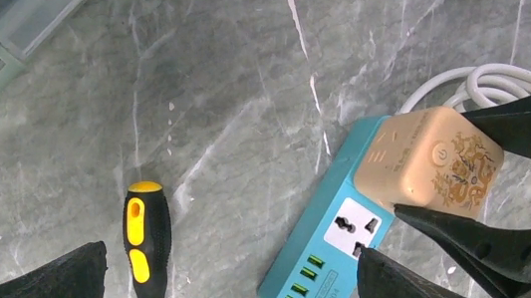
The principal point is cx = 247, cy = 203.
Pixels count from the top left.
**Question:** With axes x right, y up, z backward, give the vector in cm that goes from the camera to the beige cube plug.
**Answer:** (10.1, 2.3, -23.4)

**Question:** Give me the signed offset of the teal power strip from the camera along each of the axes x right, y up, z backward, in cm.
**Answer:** (4.1, -5.4, -29.1)

